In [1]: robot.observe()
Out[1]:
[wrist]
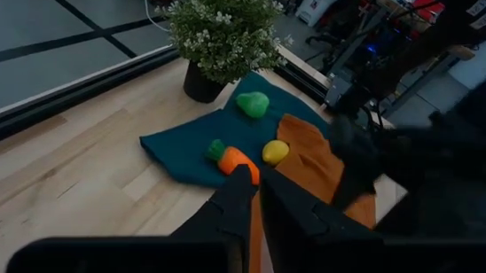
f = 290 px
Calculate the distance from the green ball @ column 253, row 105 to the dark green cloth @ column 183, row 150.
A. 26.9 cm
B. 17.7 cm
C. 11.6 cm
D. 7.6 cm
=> B
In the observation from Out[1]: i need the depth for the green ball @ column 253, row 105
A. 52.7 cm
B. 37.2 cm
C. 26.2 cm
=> A
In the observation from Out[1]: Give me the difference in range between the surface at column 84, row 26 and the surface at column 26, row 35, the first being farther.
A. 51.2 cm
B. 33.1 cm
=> B
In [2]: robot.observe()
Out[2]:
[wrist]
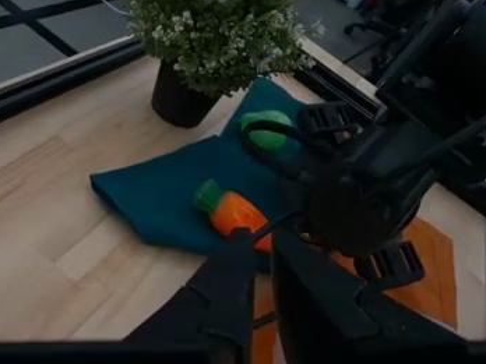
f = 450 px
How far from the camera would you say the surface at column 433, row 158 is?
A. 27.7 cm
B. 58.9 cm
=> A
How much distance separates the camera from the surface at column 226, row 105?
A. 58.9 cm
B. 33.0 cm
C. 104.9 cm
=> A
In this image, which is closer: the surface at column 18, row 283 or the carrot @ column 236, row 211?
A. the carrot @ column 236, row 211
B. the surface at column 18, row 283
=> B
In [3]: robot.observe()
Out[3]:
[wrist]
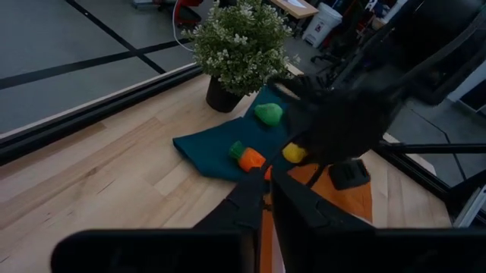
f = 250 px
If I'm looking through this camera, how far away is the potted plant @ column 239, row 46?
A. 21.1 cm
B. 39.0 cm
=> B
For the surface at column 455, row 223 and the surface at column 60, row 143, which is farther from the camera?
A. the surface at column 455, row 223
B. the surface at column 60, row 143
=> A
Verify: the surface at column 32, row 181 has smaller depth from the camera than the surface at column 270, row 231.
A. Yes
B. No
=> A
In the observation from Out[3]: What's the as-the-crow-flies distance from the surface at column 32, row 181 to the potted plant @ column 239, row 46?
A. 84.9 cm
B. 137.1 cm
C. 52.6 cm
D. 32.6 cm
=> D
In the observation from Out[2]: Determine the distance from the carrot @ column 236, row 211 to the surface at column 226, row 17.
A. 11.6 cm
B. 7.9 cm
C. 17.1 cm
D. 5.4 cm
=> C
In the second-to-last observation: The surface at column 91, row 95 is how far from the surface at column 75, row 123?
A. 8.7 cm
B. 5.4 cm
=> B
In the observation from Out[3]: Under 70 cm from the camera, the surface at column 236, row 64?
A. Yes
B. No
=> A
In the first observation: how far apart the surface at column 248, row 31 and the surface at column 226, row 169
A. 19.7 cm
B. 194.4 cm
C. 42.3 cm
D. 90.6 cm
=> A
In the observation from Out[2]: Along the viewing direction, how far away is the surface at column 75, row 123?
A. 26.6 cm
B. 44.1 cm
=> B
